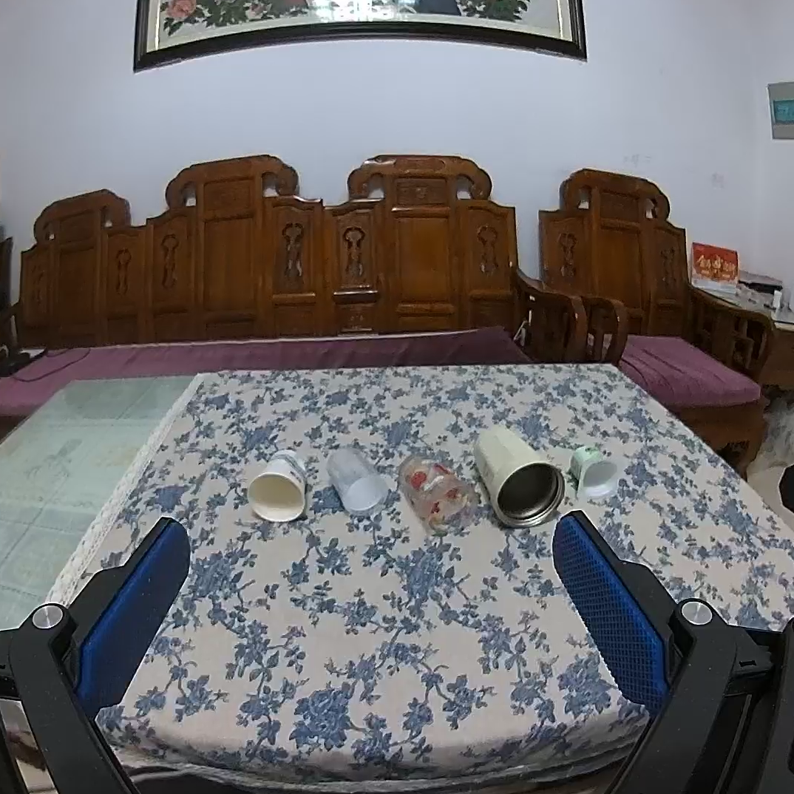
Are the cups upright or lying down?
The cups are lying on their sides.

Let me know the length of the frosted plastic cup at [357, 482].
Approximately 9.1 centimetres

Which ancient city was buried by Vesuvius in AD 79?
Pompeii was buried when Vesuvius erupted in AD 79.

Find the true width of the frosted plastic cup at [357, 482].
Approximately 5.7 centimetres

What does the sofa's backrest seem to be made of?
Carved, polished wood

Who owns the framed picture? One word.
Unknown

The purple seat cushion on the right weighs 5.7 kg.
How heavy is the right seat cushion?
5.7 kg

